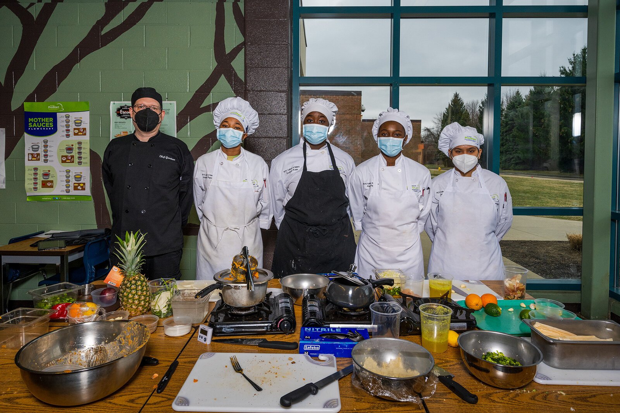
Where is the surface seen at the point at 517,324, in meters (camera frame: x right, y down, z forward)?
(0.88, 0.50, 1.58)

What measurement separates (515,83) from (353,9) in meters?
1.99

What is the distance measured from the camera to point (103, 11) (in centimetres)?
404

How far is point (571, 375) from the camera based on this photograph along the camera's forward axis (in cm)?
124

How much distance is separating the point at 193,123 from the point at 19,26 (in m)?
2.17

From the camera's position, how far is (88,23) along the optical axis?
405cm

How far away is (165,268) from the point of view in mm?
2953

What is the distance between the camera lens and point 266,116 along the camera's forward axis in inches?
158

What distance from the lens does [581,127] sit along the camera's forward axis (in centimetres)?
419

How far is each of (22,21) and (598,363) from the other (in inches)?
221

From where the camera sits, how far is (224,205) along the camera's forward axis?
122 inches

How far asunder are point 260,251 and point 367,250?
911mm

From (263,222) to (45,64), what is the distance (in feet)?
10.2

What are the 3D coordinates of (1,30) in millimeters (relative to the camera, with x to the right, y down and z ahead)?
(-3385, -1928, 4078)

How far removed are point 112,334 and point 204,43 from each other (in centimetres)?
353

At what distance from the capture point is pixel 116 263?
9.60 ft

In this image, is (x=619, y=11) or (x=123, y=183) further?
(x=619, y=11)

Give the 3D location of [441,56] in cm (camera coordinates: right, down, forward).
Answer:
(151, -171, 425)

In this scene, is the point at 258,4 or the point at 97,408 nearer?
the point at 97,408

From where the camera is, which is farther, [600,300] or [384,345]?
[600,300]

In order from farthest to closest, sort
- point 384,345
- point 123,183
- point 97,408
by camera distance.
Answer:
point 123,183
point 384,345
point 97,408

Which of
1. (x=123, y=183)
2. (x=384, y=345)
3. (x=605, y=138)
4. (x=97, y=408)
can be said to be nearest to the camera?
(x=97, y=408)

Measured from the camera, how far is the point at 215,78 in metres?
4.06
